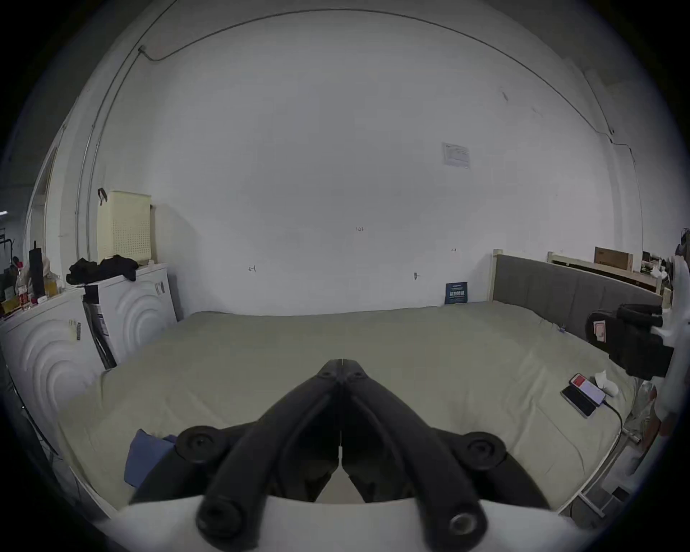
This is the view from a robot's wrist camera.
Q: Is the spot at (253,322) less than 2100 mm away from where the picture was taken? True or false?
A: True.
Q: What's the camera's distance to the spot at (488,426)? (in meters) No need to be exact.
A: ~0.31 m.
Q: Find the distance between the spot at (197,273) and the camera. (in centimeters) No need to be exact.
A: ~110 cm.
